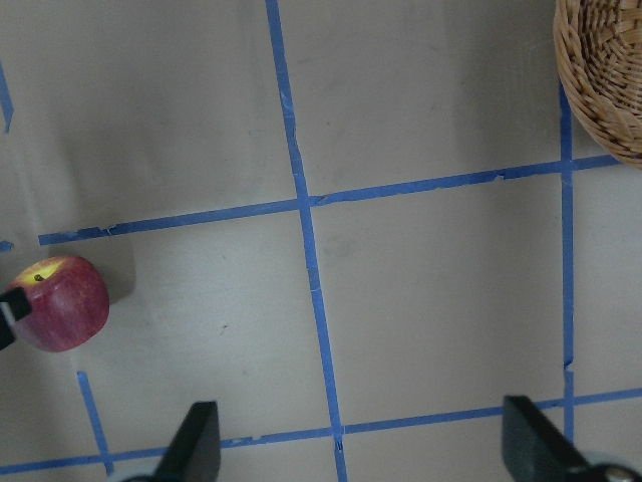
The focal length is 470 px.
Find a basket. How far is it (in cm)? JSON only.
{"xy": [598, 32], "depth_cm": 37.0}
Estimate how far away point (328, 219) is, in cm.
42.1
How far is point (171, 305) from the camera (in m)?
0.442
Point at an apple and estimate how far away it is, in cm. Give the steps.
Pixel: (65, 290)
Endpoints: (54, 257), (65, 349)
Apparent size = √((65 - 54)² + (349 - 257)²) = 93 px
Real size ≈ 8.0 cm
Depth = focal length × real size / apparent size = 470 × 8.0 / 93 = 40.4 cm
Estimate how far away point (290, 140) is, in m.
0.404
